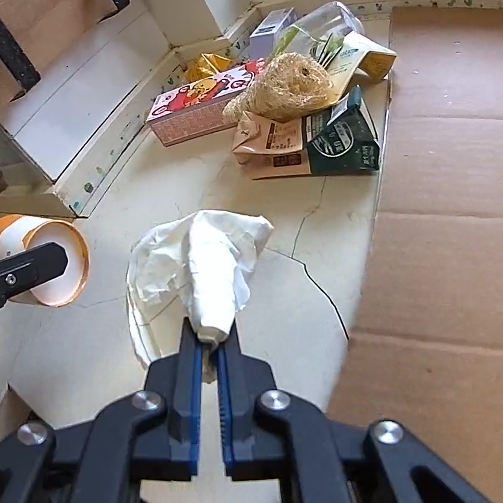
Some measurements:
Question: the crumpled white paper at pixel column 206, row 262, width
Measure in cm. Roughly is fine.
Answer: approximately 5 cm

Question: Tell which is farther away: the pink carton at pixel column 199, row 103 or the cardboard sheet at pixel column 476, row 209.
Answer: the pink carton

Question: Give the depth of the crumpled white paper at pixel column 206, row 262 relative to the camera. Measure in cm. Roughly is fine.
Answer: approximately 13 cm

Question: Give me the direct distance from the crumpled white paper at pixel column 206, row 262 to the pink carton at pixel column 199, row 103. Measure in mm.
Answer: approximately 244 mm

